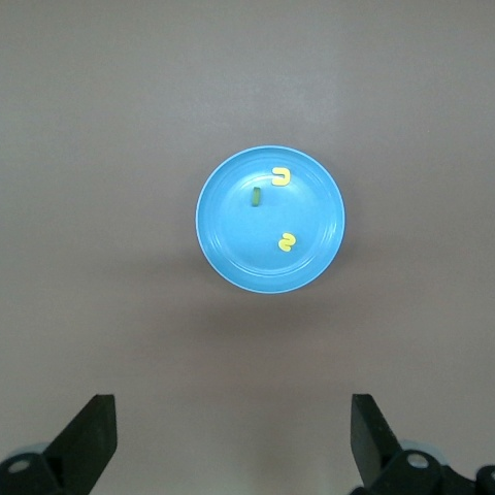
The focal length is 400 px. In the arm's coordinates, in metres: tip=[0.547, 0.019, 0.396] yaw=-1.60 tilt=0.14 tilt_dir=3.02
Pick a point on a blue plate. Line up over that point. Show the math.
Blue plate: at (269, 221)
Spot straight below the gripper: (256, 231)
Offset right in the image ≈ 0.019 m
Offset up in the image ≈ 0.013 m
Image right, in the arm's axes = (cos(yaw), sin(yaw)) = (cos(-1.60), sin(-1.60)) = (-0.029, -1.000)
Image up, in the arm's axes = (-sin(yaw), cos(yaw)) = (1.000, -0.029)
Move = offset right × image right + offset up × image up = 0.019 × (-0.029, -1.000) + 0.013 × (1.000, -0.029) = (0.012, -0.019) m
Target = tip + move = (0.547, 0.019) + (0.012, -0.019) = (0.559, 0.000) m
Length of the move = √(0.012² + (-0.019)²) = 0.022 m
Already lined up (within 0.02 m)? 0.022 ≥ 0.02, so no
